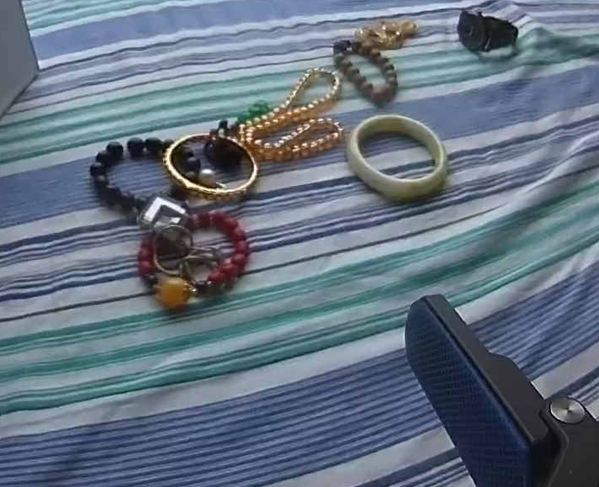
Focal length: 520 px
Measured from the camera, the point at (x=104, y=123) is 38.6 cm away.
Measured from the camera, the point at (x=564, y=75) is 48.7 cm away.
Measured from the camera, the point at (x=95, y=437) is 24.9 cm away.
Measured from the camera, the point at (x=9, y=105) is 38.8 cm away.
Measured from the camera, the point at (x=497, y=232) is 35.3 cm away.
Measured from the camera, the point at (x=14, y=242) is 31.1 cm away.
